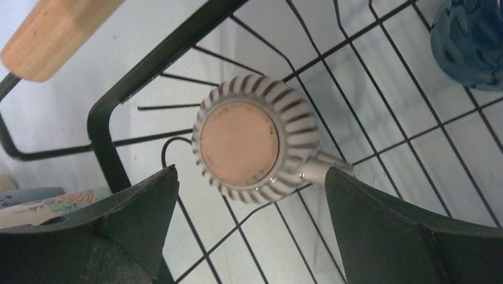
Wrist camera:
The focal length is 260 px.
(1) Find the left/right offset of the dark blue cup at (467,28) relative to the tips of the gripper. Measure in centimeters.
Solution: Measured sideways from the fingers, the position of the dark blue cup at (467,28) is 12.1 centimeters right.
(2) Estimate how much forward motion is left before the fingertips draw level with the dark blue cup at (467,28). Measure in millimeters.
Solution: The forward offset of the dark blue cup at (467,28) from the gripper's fingertips along the gripper's axis is 57 millimeters.
